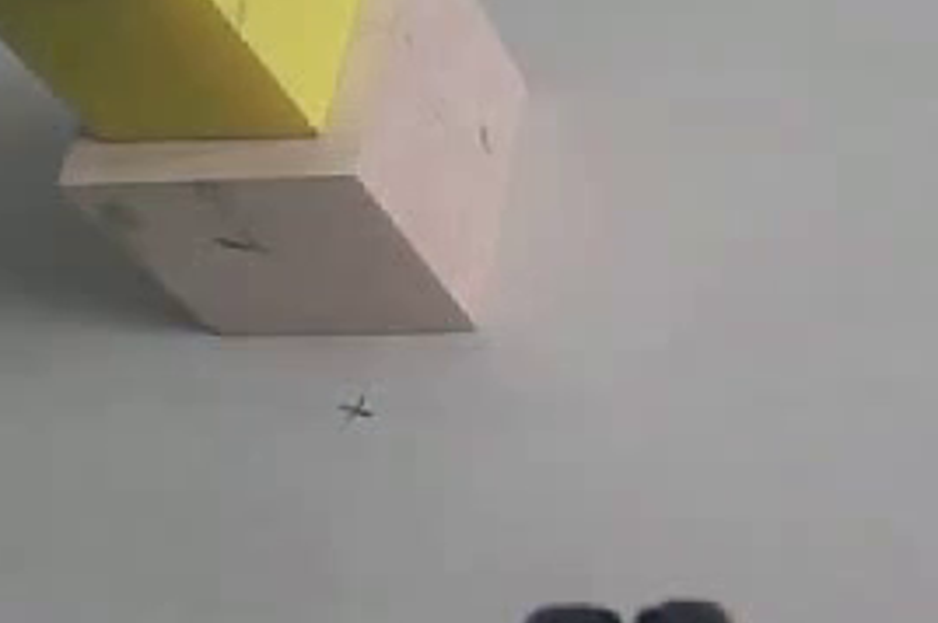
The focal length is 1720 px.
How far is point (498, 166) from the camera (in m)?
0.467
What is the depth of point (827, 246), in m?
0.434
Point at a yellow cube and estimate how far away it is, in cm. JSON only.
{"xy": [211, 50], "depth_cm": 37.1}
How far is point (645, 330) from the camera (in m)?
0.438
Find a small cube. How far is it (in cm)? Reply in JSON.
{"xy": [351, 232], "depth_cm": 41.3}
